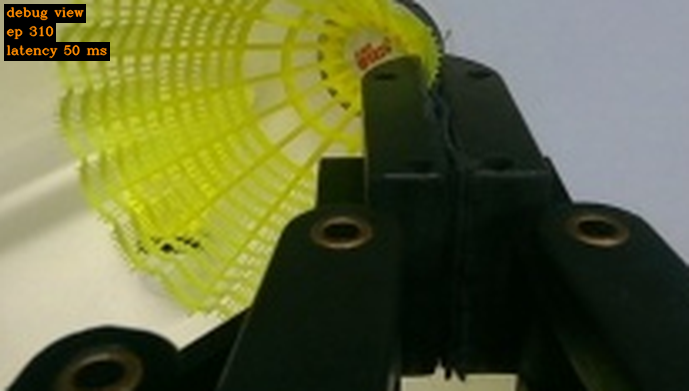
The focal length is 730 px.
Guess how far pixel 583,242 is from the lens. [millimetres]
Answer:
around 76 millimeters
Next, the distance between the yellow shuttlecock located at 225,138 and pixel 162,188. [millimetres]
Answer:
around 17 millimeters
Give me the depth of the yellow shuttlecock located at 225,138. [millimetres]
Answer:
around 162 millimeters
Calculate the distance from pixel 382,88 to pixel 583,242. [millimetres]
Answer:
around 48 millimeters
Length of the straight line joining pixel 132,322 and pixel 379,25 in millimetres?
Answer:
around 185 millimeters
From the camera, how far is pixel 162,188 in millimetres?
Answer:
around 159 millimeters
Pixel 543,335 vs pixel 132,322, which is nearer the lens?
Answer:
pixel 543,335
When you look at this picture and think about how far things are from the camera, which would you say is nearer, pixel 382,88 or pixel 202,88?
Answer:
pixel 382,88
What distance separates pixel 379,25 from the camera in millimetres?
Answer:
around 156 millimeters
